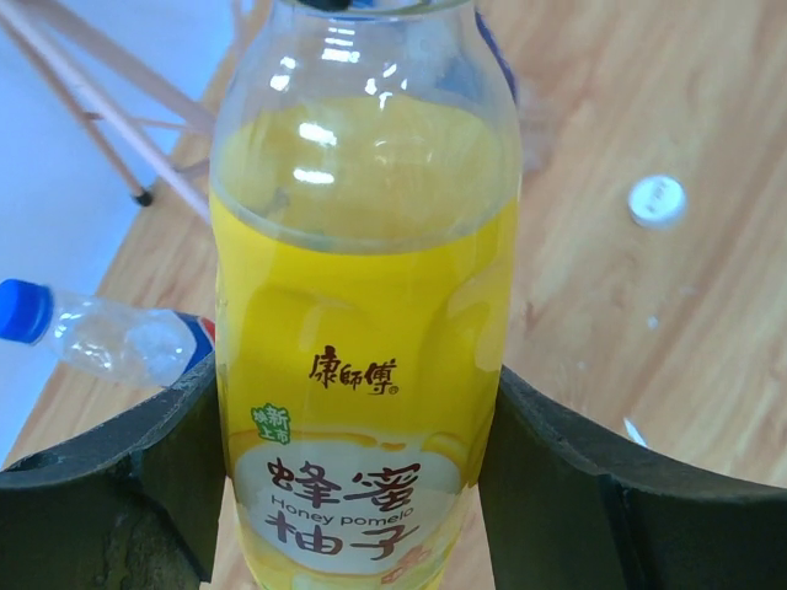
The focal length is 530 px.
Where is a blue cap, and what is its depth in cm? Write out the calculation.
Location: (17, 318)
Edges: (12, 341), (26, 281)
Size in the image = √((26 − 12)² + (341 − 281)²) = 62 px
Real size ≈ 3.0 cm
Distance from the camera = focal length × real size ÷ size in the image = 530 × 3.0 ÷ 62 = 25.6 cm
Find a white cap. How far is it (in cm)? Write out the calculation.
Location: (658, 196)
Edges: (657, 176), (657, 228)
Size in the image = 228 − 176 = 52 px
Real size ≈ 3.2 cm
Distance from the camera = focal length × real size ÷ size in the image = 530 × 3.2 ÷ 52 = 32.6 cm
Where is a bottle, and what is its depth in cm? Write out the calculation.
Location: (133, 344)
Edges: (90, 373), (105, 300)
Size in the image = √((105 − 90)² + (373 − 300)²) = 75 px
Real size ≈ 3.9 cm
Distance from the camera = focal length × real size ÷ size in the image = 530 × 3.9 ÷ 75 = 27.6 cm
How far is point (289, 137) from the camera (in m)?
0.071
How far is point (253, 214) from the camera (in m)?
0.074
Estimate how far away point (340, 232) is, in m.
0.070
